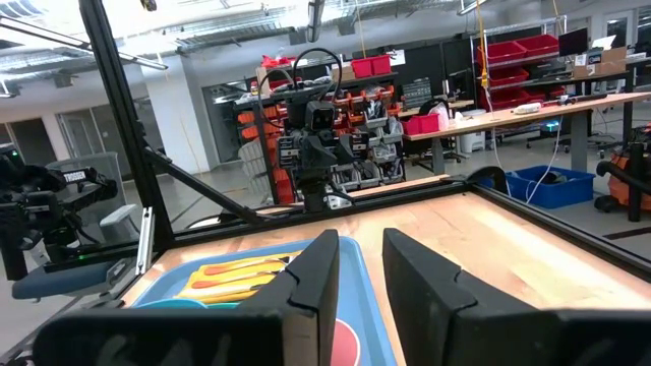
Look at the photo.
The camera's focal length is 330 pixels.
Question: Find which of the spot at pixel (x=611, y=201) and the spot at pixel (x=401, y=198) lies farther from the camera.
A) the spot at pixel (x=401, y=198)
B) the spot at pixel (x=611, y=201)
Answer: B) the spot at pixel (x=611, y=201)

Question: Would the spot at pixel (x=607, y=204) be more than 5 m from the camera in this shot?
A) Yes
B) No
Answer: B) No

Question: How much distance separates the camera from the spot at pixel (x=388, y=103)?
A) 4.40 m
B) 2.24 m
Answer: B) 2.24 m

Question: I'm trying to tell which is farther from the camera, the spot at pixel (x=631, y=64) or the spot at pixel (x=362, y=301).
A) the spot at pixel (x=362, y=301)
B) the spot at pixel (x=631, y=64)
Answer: B) the spot at pixel (x=631, y=64)

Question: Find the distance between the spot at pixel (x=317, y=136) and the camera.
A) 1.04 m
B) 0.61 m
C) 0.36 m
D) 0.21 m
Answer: B) 0.61 m

